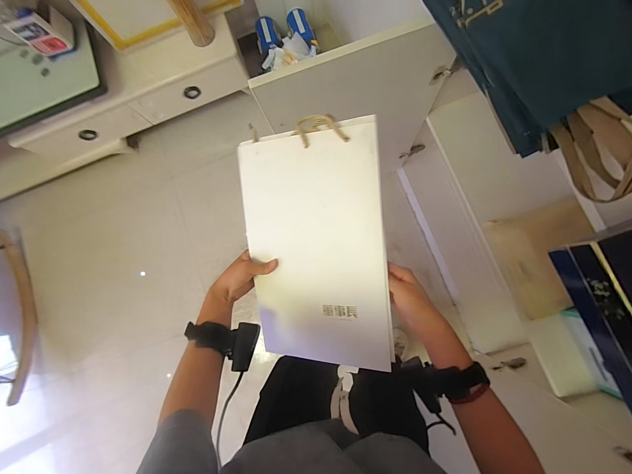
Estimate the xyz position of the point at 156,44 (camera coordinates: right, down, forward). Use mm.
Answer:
(-686, -829, 1205)

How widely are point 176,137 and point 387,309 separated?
1.53 m

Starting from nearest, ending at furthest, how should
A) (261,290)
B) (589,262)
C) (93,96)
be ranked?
(589,262) → (261,290) → (93,96)

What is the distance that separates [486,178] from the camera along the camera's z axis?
2.510 ft

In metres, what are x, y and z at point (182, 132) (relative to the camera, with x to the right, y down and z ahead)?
(-0.710, -0.559, 1.491)

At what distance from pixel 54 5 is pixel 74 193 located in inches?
35.35

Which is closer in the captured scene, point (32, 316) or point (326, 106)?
point (326, 106)

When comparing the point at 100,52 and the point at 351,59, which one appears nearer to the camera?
the point at 351,59

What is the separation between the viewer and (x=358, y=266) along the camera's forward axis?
0.41 metres

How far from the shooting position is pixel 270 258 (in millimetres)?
461

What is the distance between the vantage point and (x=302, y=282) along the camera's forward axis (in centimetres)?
45.2

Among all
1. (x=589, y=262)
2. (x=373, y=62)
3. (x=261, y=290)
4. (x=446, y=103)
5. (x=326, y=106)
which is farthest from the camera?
(x=326, y=106)

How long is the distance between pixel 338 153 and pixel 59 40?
1.31 meters

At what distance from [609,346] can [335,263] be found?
374 millimetres

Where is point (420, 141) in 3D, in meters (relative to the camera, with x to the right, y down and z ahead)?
(0.425, -0.388, 1.139)

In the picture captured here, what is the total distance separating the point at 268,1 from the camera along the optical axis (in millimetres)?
1292

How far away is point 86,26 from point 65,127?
0.45 m

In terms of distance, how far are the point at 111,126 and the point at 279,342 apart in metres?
1.43

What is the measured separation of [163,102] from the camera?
51.06 inches

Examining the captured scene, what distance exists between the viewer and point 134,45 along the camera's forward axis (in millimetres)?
1181

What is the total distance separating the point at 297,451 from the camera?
28.6 cm

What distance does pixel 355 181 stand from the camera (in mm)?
396

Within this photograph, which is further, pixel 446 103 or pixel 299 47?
pixel 299 47
